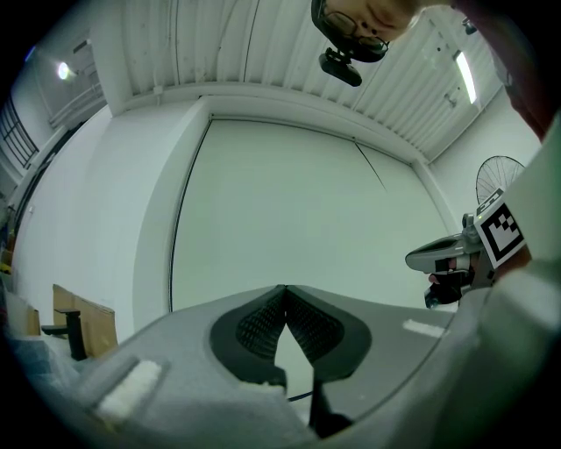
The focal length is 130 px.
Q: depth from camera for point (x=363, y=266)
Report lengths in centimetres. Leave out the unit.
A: 70.3
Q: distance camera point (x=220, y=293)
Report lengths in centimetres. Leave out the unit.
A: 50.2
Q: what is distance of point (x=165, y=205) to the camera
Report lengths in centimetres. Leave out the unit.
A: 50.0
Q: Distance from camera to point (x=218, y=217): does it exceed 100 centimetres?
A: no
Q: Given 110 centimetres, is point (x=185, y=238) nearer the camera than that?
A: yes
